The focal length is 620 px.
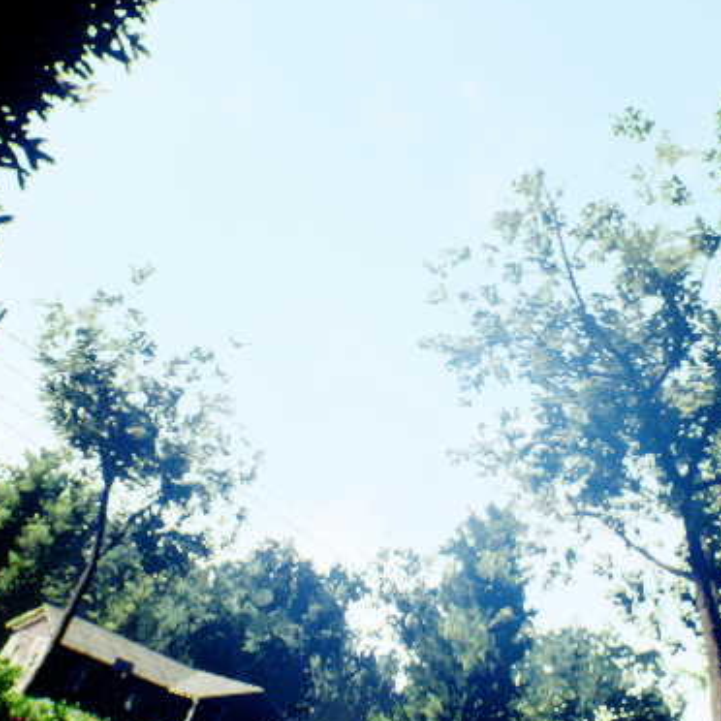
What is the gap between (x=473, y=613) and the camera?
87.6 feet

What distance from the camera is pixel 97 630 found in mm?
52226

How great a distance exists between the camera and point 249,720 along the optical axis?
55117 millimetres

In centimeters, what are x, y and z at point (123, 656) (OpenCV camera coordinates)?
(-1893, 2373, 5027)

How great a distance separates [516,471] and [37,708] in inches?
726

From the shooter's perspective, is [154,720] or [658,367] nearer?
[658,367]

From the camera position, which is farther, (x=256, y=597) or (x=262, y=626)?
(x=256, y=597)

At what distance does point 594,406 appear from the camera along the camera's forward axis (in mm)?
18224

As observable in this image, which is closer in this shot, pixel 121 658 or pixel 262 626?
pixel 121 658

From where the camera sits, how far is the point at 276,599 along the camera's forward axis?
76.5 m

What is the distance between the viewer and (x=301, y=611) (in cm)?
7245

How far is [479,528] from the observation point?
98.8 ft

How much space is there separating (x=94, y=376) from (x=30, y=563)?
5559 centimetres

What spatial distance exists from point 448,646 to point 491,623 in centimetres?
242

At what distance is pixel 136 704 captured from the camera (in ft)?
162

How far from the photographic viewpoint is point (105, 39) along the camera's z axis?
38.5 feet

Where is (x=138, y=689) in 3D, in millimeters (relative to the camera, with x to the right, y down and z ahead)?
(-17512, 26103, 49734)

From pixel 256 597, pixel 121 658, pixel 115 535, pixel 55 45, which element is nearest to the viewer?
pixel 55 45

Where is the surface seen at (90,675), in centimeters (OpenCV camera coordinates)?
(-2040, 2390, 4759)

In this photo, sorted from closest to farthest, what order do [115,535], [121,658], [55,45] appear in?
[55,45] < [115,535] < [121,658]

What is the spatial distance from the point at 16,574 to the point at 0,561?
5.08m

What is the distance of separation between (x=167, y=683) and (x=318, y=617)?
2385cm

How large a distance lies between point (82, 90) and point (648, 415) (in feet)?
54.9
